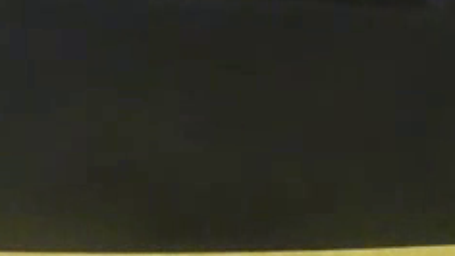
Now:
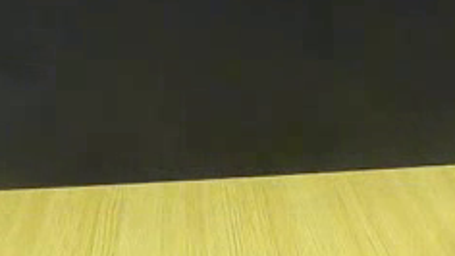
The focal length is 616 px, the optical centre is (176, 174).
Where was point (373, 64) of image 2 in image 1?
[308, 145]
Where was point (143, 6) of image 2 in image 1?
[80, 81]
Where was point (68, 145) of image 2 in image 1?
[4, 211]
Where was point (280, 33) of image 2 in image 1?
[215, 113]
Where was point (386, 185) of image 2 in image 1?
out of view
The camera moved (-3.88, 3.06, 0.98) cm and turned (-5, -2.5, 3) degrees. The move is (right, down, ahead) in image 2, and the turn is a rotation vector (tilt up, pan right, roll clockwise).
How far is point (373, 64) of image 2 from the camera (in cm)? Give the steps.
Same point in image 1: (308, 145)
Lens distortion: too large to triangulate
Estimated depth ≈ 55.8 cm
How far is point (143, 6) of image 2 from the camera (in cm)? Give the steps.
Same point in image 1: (80, 81)
Lens distortion: too large to triangulate
Estimated depth ≈ 52.0 cm
